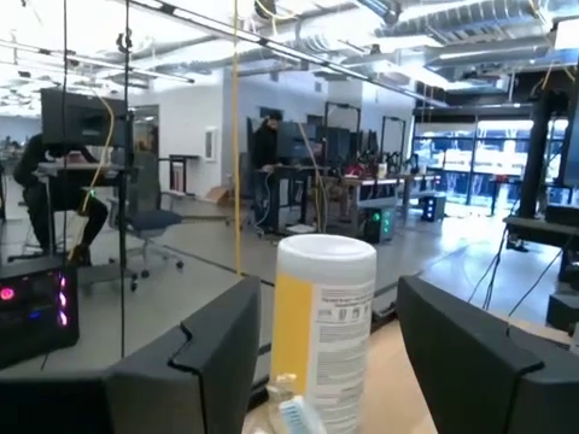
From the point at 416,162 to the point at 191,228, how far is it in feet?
11.067

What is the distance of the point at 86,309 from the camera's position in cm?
276.7

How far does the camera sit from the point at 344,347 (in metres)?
0.390

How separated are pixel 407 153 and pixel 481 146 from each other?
1.020 m

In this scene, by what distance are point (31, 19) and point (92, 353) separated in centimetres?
420.4

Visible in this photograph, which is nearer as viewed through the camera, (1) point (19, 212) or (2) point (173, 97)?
(1) point (19, 212)

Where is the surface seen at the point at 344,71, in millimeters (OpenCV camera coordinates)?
(798, -2111, 5680)

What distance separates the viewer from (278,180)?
4.966m

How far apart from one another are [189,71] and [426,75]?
3.570 m

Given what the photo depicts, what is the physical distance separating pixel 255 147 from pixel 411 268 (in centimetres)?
239.0

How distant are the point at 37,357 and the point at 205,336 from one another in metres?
2.573

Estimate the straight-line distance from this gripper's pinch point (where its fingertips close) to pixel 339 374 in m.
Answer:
0.320

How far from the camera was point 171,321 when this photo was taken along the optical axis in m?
2.666

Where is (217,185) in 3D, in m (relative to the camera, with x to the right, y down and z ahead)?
(-1.169, -0.520, 6.391)

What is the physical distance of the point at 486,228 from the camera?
557.1 cm

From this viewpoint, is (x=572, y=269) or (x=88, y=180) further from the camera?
(x=572, y=269)

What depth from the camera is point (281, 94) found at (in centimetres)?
609.2

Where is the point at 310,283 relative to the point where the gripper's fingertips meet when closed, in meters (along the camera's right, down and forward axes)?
(0.010, 0.045, 0.271)

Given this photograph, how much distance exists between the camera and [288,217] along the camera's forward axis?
539.7cm

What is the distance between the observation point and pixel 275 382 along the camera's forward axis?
0.426 metres

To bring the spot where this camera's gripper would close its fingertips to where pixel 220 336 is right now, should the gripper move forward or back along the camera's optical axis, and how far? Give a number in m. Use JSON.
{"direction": "back", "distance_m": 0.039}

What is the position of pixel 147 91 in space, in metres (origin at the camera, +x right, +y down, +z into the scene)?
(-2.256, -2.007, 6.226)

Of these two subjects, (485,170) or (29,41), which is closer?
(29,41)

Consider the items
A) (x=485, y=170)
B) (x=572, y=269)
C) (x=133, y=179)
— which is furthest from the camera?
(x=485, y=170)

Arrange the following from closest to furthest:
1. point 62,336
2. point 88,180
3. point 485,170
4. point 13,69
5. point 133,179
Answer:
point 62,336 → point 88,180 → point 133,179 → point 13,69 → point 485,170

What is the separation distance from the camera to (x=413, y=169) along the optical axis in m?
5.712

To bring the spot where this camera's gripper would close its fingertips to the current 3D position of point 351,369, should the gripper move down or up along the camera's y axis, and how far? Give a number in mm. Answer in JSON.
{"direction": "down", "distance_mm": 137}
